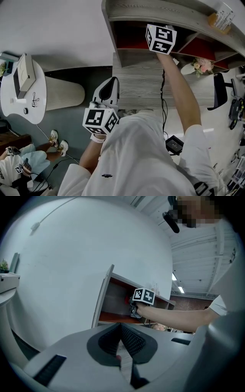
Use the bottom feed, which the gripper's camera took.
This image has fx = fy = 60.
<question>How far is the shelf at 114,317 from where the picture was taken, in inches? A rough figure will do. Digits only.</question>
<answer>13</answer>
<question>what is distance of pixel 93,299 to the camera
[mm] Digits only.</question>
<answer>342</answer>
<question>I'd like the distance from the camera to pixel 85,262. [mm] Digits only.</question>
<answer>303</answer>
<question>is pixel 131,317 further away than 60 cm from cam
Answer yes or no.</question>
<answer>No</answer>
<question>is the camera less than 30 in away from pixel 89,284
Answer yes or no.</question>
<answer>Yes</answer>
